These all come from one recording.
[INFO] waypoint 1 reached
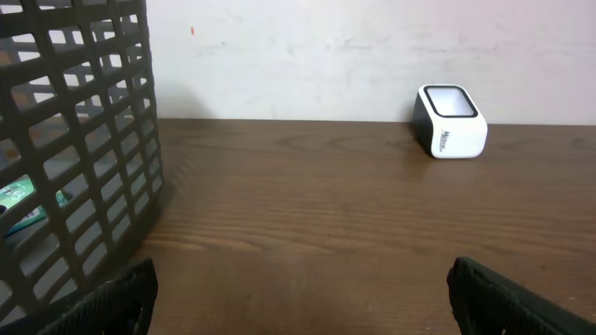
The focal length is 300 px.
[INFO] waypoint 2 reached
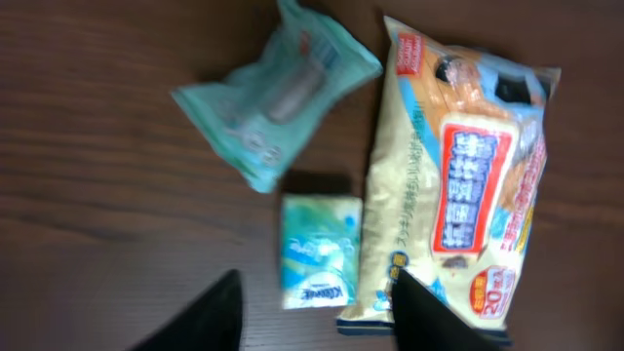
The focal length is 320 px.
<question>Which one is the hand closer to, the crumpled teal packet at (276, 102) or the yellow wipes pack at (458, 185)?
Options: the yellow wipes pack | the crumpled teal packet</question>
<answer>the crumpled teal packet</answer>
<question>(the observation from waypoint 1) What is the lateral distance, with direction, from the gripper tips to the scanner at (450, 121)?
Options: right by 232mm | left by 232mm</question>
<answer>right by 232mm</answer>
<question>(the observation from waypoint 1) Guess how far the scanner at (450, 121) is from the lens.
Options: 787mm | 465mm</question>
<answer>465mm</answer>
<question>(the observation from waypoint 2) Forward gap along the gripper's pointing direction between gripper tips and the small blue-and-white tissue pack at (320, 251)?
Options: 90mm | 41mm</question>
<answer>90mm</answer>
